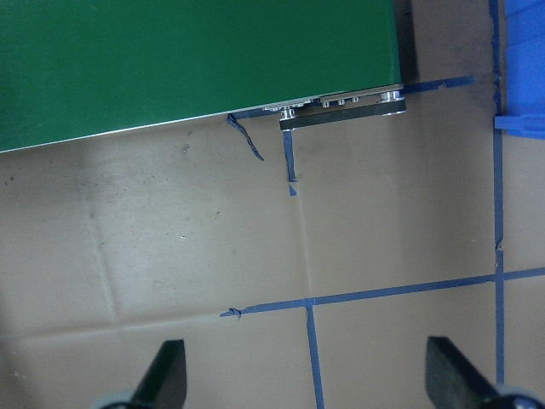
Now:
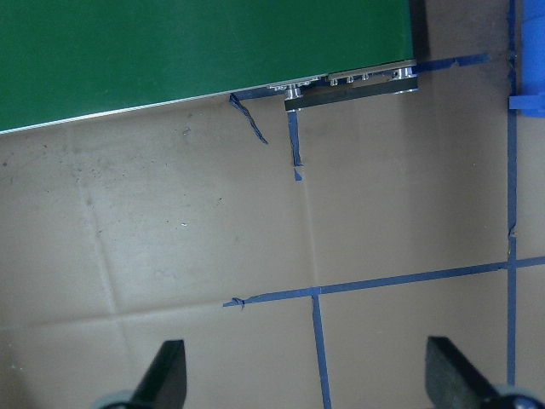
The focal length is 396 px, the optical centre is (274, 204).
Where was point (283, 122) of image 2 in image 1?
[278, 140]
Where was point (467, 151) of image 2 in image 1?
[454, 168]
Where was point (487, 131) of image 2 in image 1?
[474, 149]
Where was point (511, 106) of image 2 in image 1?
[496, 126]
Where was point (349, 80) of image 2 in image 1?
[340, 102]
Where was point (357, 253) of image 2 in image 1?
[350, 265]
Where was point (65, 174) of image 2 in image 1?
[69, 188]
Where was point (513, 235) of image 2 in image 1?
[500, 249]
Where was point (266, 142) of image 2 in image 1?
[263, 159]
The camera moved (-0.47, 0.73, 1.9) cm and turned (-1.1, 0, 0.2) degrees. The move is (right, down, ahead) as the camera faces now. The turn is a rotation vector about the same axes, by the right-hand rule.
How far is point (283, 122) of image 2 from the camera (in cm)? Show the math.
Same point in image 1: (278, 140)
Lens distortion: small
Without the rotation = (278, 140) rotated by (1.1, 0, -0.2) degrees = (278, 132)
Shift in y = 132 − 122 = 10 px
Pixels from centre = 132 − 204 = -72 px
Depth = (focal length × move down − pixels from centre × move ahead) ÷ shift = (396 × 0.73 − (-72) × 1.9) ÷ 10 = (289.08 − (-136.8)) ÷ 10 = 425.88 ÷ 10 = 42.6 cm
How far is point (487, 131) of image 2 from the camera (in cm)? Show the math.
Same point in image 1: (474, 149)
Lens distortion: small
Without the rotation = (474, 149) rotated by (1.1, 0, -0.2) degrees = (474, 141)
Shift in x = 474 − 487 = -13 px
Pixels from centre = 474 − 274 = 200 px
Depth = (focal length × move right − pixels from centre × move ahead) ÷ shift = (396 × (-0.47) − 200 × 1.9) ÷ (-13) = (-186.12 − 380) ÷ (-13) = -566.12 ÷ (-13) = 43.5 cm
